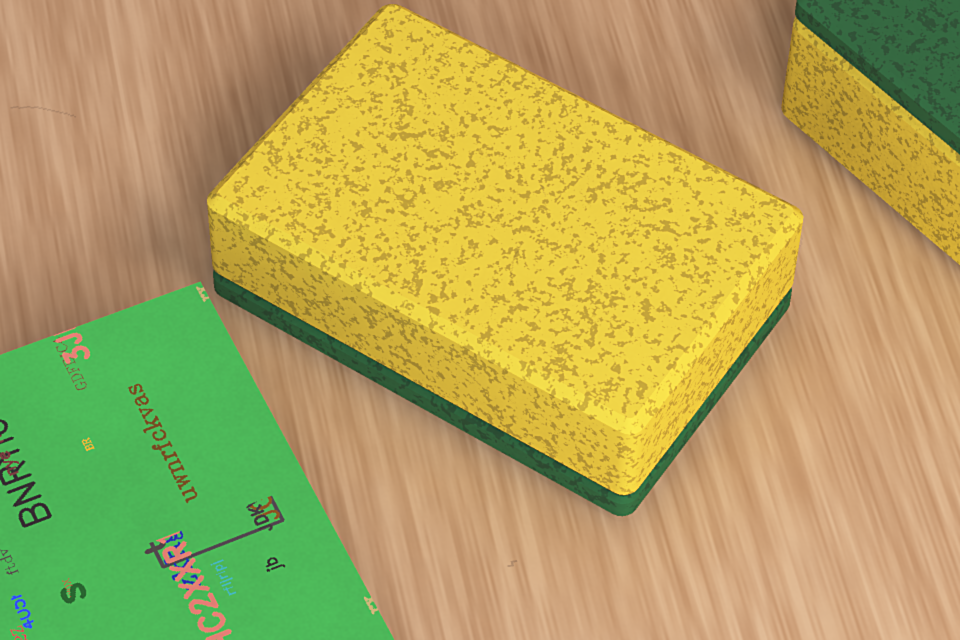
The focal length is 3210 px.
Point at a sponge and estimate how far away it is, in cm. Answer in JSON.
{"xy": [505, 255], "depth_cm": 57.9}
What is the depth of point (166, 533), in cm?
55.0
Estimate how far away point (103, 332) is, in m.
0.57
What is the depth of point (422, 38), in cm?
60.9
